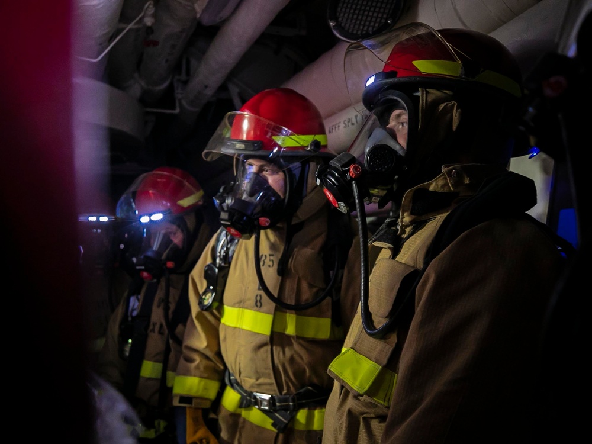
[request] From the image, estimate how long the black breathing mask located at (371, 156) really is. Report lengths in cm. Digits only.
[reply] 28
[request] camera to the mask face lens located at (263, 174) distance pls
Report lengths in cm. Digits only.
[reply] 203
